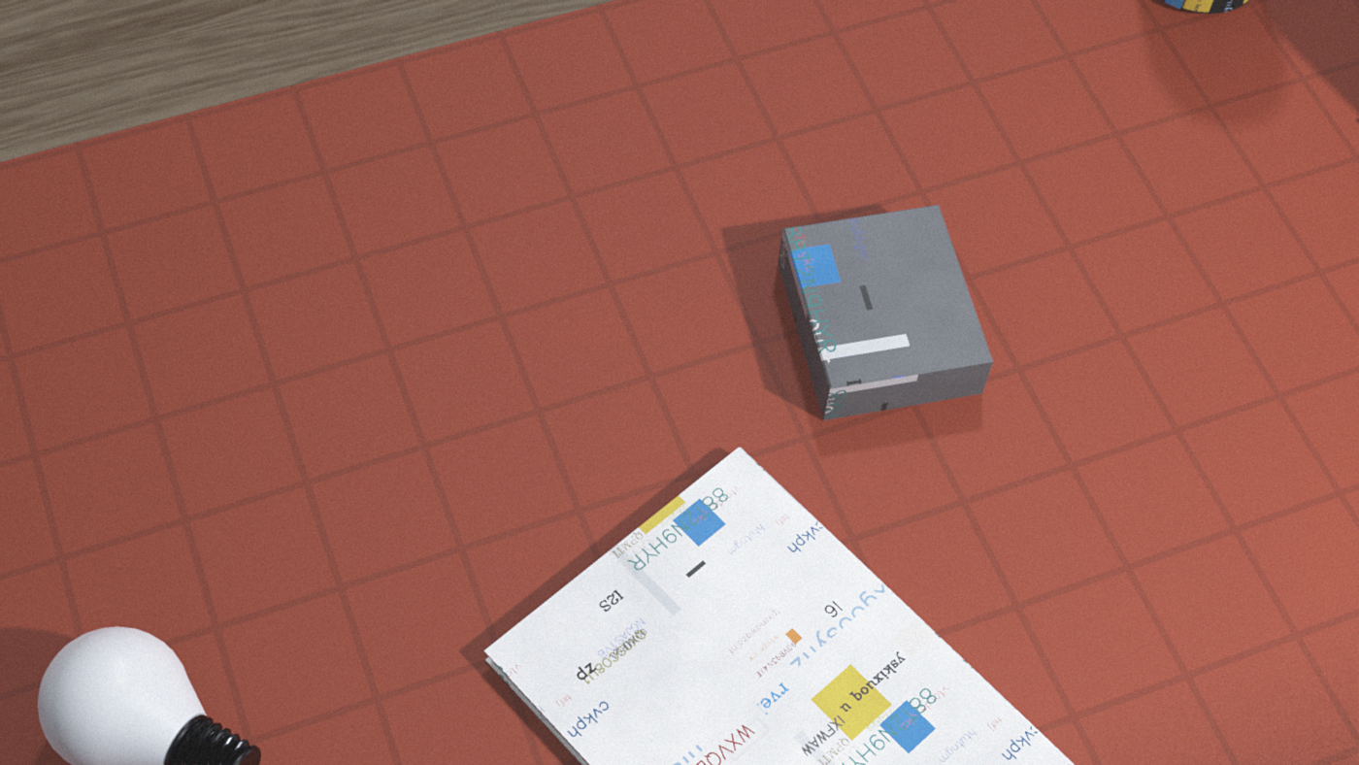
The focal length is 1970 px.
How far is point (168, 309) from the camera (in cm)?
86.2
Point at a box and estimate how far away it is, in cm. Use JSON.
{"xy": [882, 312], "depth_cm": 84.2}
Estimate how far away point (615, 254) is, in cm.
88.6
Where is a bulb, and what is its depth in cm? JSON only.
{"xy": [130, 706], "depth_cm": 71.4}
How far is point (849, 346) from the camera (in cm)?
83.3
